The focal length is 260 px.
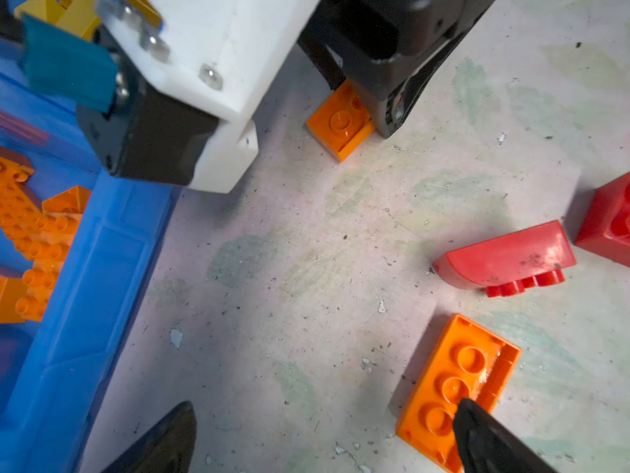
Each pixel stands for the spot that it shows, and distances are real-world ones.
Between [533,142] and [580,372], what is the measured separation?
0.113m

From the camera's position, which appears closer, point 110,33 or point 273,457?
point 110,33

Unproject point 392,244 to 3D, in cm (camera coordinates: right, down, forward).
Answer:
(4.5, 0.5, 15.2)

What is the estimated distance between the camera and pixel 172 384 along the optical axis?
0.169 metres

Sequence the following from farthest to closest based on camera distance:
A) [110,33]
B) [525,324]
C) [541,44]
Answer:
[541,44]
[525,324]
[110,33]

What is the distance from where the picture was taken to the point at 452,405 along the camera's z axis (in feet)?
0.395

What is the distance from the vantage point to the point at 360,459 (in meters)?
0.134

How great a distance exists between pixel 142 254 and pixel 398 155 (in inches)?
6.47

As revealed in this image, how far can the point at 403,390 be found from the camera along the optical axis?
0.136 metres

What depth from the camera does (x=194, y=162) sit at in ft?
0.262

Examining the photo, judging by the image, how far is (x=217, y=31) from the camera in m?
0.068

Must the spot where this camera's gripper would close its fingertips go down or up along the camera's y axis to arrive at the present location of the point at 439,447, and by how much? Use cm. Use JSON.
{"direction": "down", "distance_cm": 3.8}

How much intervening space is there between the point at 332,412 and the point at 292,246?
92mm

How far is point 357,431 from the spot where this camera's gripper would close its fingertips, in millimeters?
65

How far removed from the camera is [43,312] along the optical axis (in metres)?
0.159

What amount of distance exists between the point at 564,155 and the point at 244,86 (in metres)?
0.167

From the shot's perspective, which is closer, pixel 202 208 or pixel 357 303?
pixel 357 303

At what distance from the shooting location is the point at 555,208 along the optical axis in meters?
0.136

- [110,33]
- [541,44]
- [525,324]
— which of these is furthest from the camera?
[541,44]

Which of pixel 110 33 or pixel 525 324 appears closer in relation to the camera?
pixel 110 33

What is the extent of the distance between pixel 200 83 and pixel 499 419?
0.179 meters

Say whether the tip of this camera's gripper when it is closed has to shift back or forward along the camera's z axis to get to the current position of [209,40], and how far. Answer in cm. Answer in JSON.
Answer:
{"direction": "back", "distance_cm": 2.3}

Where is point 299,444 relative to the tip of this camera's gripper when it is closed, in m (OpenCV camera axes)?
(-0.012, 0.053, 0.051)

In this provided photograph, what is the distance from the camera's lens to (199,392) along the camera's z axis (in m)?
0.163

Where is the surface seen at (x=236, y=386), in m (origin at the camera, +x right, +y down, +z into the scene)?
(-0.047, 0.086, 0.158)

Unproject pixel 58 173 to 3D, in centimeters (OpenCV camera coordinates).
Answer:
(-20.5, -4.7, 22.3)

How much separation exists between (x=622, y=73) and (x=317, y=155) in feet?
0.558
